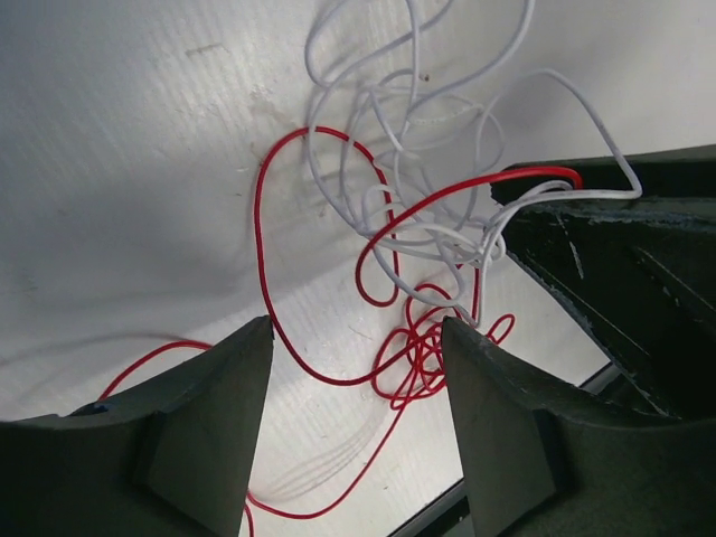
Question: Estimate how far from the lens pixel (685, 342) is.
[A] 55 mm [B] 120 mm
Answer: [B]

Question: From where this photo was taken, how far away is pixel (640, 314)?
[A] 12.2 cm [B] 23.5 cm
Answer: [A]

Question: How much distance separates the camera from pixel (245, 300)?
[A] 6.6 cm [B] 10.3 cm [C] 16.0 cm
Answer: [C]

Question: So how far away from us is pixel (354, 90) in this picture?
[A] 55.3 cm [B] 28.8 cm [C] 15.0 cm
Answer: [C]

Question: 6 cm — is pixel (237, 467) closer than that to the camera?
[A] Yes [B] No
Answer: [B]

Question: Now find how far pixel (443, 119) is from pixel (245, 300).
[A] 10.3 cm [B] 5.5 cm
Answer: [A]

